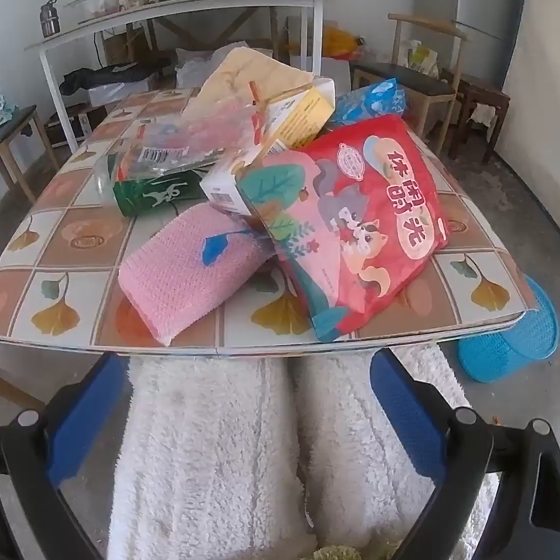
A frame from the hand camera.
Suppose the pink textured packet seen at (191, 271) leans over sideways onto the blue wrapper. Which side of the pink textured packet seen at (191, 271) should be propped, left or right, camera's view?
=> Right
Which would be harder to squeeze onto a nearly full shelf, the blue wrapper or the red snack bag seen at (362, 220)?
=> The red snack bag
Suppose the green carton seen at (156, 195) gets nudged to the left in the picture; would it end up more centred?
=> No
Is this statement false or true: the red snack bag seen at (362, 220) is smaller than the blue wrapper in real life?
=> False
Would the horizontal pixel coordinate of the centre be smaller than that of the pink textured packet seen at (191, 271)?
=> No
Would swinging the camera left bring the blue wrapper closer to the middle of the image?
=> No
